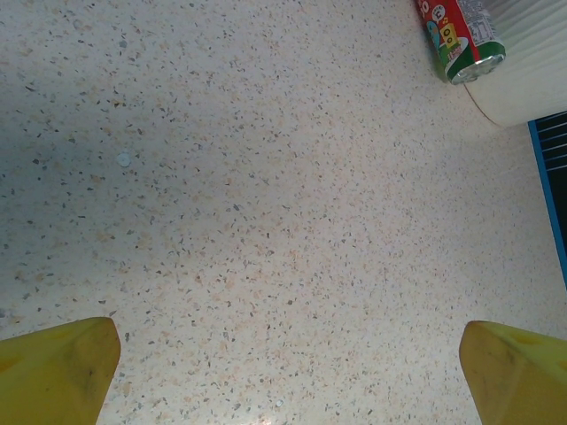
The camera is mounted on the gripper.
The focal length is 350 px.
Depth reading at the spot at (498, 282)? 41.4 cm
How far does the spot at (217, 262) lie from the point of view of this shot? 21.0 cm
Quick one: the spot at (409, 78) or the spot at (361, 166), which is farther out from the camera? the spot at (409, 78)
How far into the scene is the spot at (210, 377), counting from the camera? 19.4 cm
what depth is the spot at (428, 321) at 31.9 cm
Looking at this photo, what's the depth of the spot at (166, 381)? 18.0 cm
